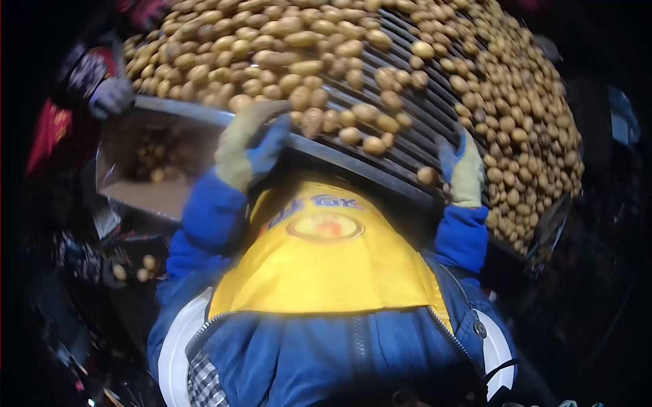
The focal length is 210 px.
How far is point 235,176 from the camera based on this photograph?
246 mm

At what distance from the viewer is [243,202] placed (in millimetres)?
266

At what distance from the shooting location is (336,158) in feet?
1.231

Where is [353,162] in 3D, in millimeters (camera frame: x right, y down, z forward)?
(26, -121, 385)

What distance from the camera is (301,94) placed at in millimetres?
324

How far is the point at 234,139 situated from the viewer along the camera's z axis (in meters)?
0.220

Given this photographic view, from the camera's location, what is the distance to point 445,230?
0.351 metres

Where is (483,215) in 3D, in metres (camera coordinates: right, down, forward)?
(0.268, -0.021, 0.324)

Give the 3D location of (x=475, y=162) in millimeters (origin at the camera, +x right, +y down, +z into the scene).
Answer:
(248, -117, 312)

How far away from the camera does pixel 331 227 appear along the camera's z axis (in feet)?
0.731

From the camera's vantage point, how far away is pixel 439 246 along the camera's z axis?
0.364m

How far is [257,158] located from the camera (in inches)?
9.56

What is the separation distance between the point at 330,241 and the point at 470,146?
32.8 centimetres
